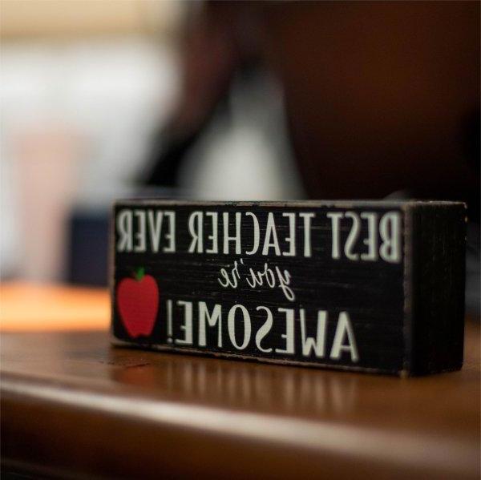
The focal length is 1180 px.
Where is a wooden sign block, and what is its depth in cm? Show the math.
Location: (294, 281)
Opposite edges: (111, 272), (462, 291)
Apparent size = √((462 − 111)² + (291 − 272)²) = 352 px
Physical size ≈ 17.0 cm
Distance from the camera = focal length × physical size / apparent size = 1180 × 17.0 / 352 = 57.0 cm
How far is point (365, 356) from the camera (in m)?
0.551
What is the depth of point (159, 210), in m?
0.628
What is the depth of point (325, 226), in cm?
56.3
